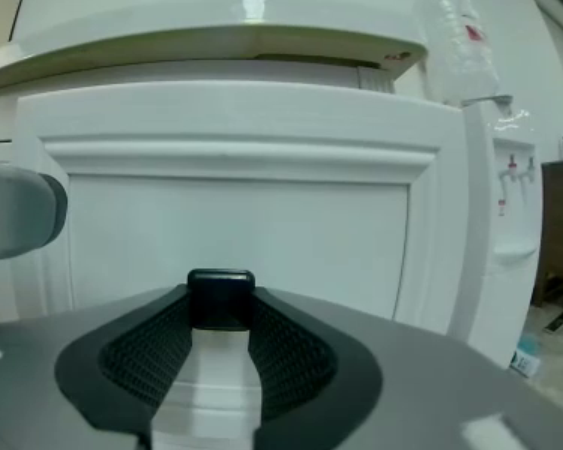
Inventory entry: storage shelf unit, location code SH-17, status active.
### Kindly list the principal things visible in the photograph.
White panelled door, black gripper fingers, water dispenser, grey rounded object

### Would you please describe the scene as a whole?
A white door with a recessed panel and moulded edges fills most of the view, beneath a white overhanging surface. A white water dispenser with taps stands to the right, and a rounded grey object enters from the left. Black gripper fingers with textured inner surfaces extend from the bottom of the frame.

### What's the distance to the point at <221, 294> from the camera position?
roughly 10.8 cm

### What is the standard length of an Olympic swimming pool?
The standard length of an Olympic swimming pool is 50 metres.

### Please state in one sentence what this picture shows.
The picture shows a close view of a white panelled cabinet door, with black gripper fingers in the foreground and a white water dispenser to the right.

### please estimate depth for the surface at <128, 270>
roughly 10.9 cm

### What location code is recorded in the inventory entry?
The recorded location code is SH-17.

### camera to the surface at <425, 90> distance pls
roughly 72.9 cm

